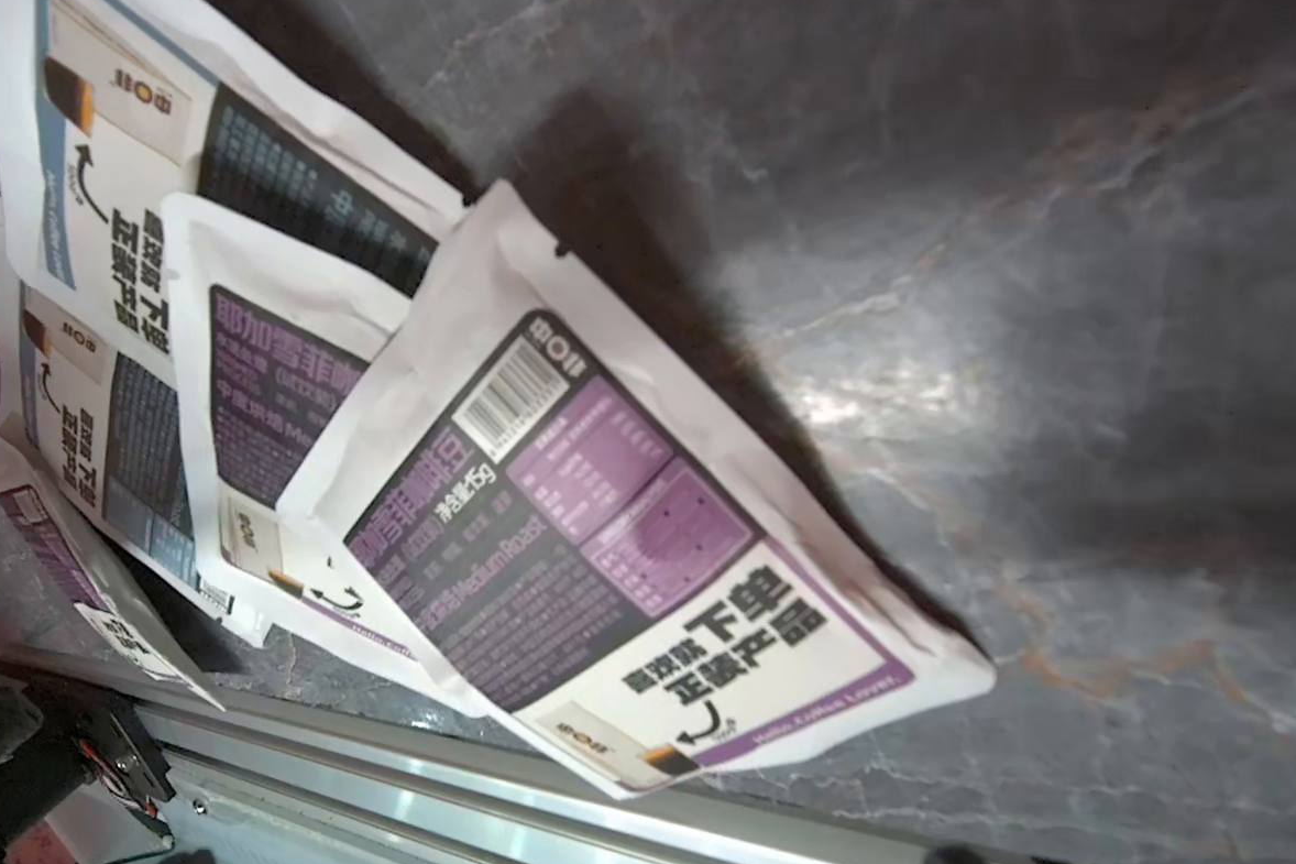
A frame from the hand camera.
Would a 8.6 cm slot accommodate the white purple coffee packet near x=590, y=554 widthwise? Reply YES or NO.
NO
